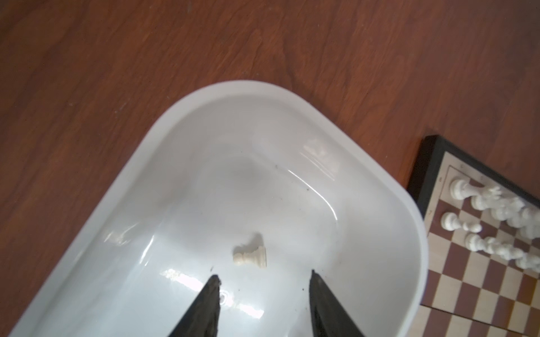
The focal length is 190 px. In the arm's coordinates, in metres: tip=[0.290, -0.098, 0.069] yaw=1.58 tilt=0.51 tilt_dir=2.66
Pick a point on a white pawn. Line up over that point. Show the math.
White pawn: pixel (249, 257)
Where the gripper would land: (245, 244)
Offset right in the picture: about 0.004 m
Offset up in the picture: about -0.010 m
Picture right, in the arm's axes = (cos(yaw), sin(yaw)) = (cos(1.58), sin(1.58)) = (-0.009, 1.000)
Picture up, in the arm's axes = (-sin(yaw), cos(yaw)) = (-1.000, -0.009)
Move = offset right * picture right + offset up * picture up = 0.004 * (-0.009, 1.000) + (-0.010) * (-1.000, -0.009) = (0.010, 0.004) m
Goal = tip + move = (0.290, -0.098) + (0.010, 0.004) = (0.300, -0.094) m
Distance to move = sqrt(0.010^2 + 0.004^2) = 0.011 m
Lined up before the move (within 0.02 m)? 0.011 < 0.02, so yes
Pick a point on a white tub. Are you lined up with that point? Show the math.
White tub: pixel (292, 96)
Where the gripper would land: (245, 244)
Offset right in the picture: about 0.011 m
Offset up in the picture: about 0.085 m
Picture right, in the arm's axes = (cos(yaw), sin(yaw)) = (cos(1.58), sin(1.58)) = (-0.009, 1.000)
Picture up, in the arm's axes = (-sin(yaw), cos(yaw)) = (-1.000, -0.009)
Move = offset right * picture right + offset up * picture up = 0.011 * (-0.009, 1.000) + 0.085 * (-1.000, -0.009) = (-0.085, 0.010) m
Goal = tip + move = (0.290, -0.098) + (-0.085, 0.010) = (0.205, -0.088) m
Distance to move = sqrt((-0.085)^2 + 0.010^2) = 0.086 m
Lined up (within 0.02 m)? 0.086 >= 0.02, so no
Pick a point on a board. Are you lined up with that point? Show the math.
Board: pixel (479, 287)
Where the gripper would land: (245, 244)
Offset right in the picture: about 0.244 m
Offset up in the picture: about -0.059 m
Picture right, in the arm's axes = (cos(yaw), sin(yaw)) = (cos(1.58), sin(1.58)) = (-0.009, 1.000)
Picture up, in the arm's axes = (-sin(yaw), cos(yaw)) = (-1.000, -0.009)
Move = offset right * picture right + offset up * picture up = 0.244 * (-0.009, 1.000) + (-0.059) * (-1.000, -0.009) = (0.057, 0.245) m
Goal = tip + move = (0.290, -0.098) + (0.057, 0.245) = (0.347, 0.147) m
Distance to move = sqrt(0.057^2 + 0.245^2) = 0.252 m
Lined up (within 0.02 m)? 0.252 >= 0.02, so no
